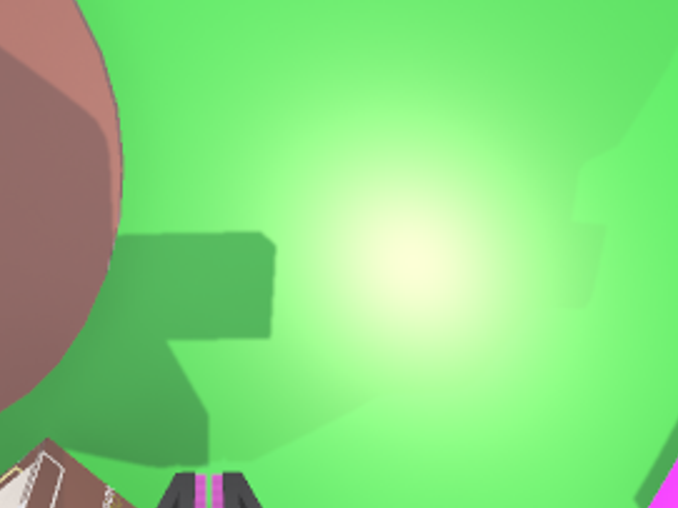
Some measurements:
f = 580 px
Could you estimate how far the surface at x=293, y=316 is from the camera? Give it in mm. Number only. Answer: 96
How distant is the surface at x=631, y=41 from the surface at x=153, y=48? Give it in mm. Number only. Answer: 83
In this picture, how far from the camera is the surface at x=251, y=346? Give it in mm. Number only. Answer: 96
From where this photo was taken, how far away is the surface at x=579, y=21? Give it in mm. Number only. Answer: 91
Let me know the depth of the surface at x=76, y=314. Give it in mm. Number only. Answer: 83
how far away is the surface at x=631, y=41 from the camera in this shot
Give it in mm. Number only. Answer: 94
What's the camera's distance to the surface at x=153, y=48? Give it in mm. Number only. Answer: 78
